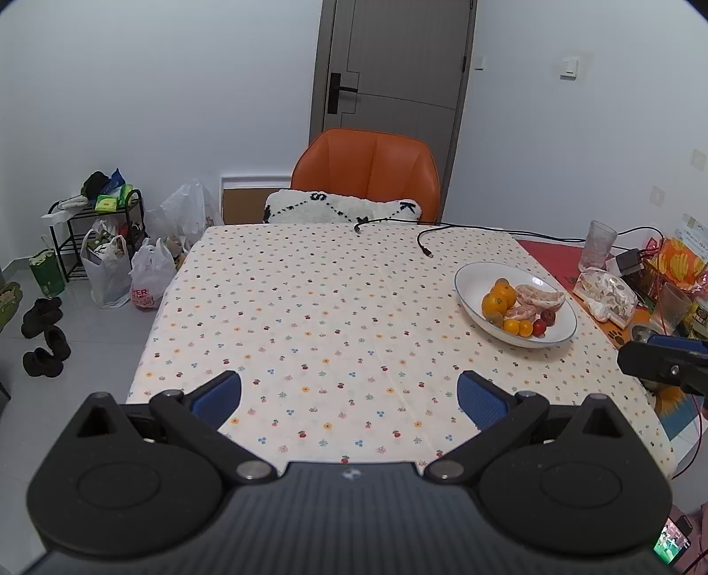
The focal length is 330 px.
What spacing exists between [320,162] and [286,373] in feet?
2.718

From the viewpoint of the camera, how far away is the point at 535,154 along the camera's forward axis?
1.163 metres

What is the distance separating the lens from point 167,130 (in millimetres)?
1425

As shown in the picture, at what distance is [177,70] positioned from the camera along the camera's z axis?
1244 millimetres

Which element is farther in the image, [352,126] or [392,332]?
[352,126]

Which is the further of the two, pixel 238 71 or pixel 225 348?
pixel 238 71

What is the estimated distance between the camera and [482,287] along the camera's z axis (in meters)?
0.506

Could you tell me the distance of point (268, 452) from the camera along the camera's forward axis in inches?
10.34

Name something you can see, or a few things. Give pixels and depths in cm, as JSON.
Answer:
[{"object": "floor", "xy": [92, 365], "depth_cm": 114.4}, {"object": "orange chair", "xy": [367, 173], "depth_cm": 103.6}]

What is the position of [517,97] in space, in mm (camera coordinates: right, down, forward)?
(774, -934, 1198)

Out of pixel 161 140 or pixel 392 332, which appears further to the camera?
pixel 161 140

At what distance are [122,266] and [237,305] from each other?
1.405m

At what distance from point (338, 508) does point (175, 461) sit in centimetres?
3.6

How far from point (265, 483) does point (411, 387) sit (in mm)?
304

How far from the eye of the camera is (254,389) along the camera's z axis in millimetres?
318

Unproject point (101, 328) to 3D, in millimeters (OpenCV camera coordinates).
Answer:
(-1293, 167, 1331)

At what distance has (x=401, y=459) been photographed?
0.886ft

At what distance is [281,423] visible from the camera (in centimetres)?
29.0
